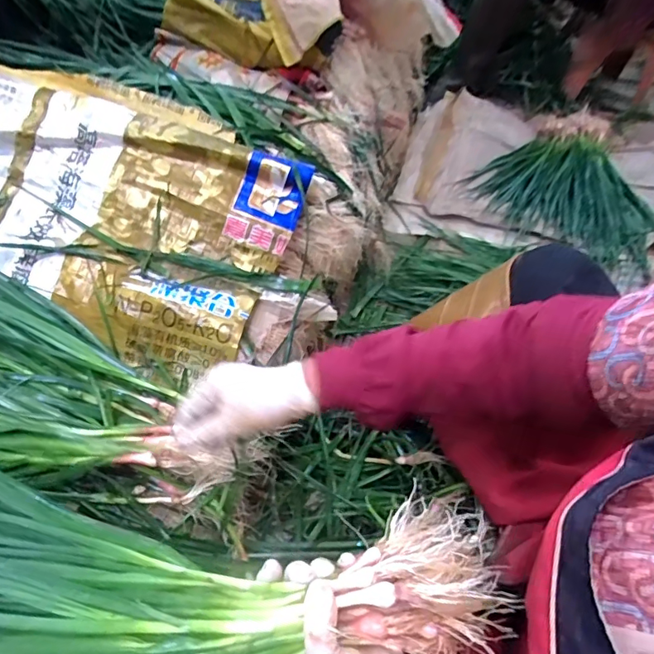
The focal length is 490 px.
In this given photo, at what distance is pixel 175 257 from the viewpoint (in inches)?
27.13

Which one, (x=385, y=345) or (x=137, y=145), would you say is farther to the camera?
(x=137, y=145)

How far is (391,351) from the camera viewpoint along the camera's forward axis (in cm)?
43.1

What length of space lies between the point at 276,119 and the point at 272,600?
83.7cm

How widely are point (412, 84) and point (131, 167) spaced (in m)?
0.88

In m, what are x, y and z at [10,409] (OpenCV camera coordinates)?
(-0.362, 0.094, 0.517)

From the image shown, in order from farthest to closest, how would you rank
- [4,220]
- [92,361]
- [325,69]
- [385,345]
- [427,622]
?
[325,69], [4,220], [92,361], [385,345], [427,622]

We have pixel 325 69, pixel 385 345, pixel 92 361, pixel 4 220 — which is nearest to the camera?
pixel 385 345

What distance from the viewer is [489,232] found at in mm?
1219

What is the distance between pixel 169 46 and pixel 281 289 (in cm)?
62.5

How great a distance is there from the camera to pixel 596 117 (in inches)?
63.39

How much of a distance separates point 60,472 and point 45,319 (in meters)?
0.21

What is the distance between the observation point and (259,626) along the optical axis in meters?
0.32

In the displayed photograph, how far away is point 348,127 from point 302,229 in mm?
291

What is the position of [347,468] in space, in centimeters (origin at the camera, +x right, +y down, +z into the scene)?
(2.7, 21.5, 72.7)

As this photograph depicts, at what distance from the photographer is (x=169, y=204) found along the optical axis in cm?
71.0

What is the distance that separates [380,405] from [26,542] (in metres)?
0.34

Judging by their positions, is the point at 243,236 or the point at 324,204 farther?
the point at 324,204

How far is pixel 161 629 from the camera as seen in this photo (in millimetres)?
324

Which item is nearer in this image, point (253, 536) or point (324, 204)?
point (253, 536)

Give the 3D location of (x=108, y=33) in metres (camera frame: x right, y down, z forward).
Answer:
(-0.407, -0.537, 0.909)

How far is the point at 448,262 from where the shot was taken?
3.385 ft

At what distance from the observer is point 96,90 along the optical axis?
75.2 centimetres
